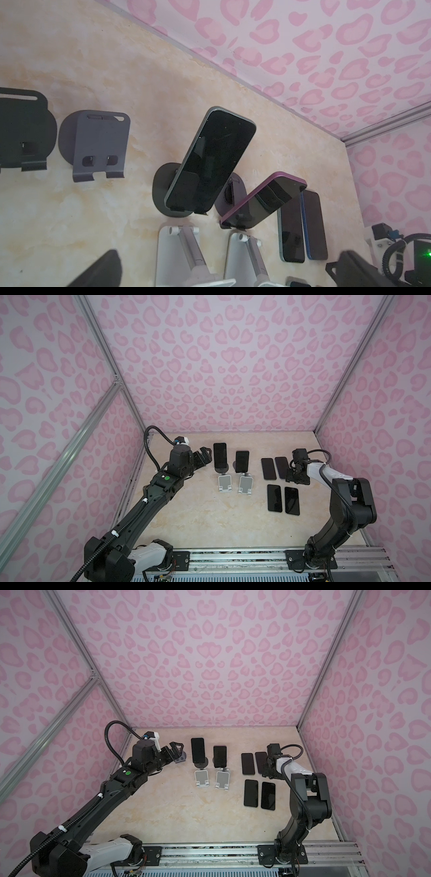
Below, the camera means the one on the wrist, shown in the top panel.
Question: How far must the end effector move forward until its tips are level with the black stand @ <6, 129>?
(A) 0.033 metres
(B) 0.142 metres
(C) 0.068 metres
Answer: (B) 0.142 metres

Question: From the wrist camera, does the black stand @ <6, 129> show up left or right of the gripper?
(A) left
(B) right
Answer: (A) left

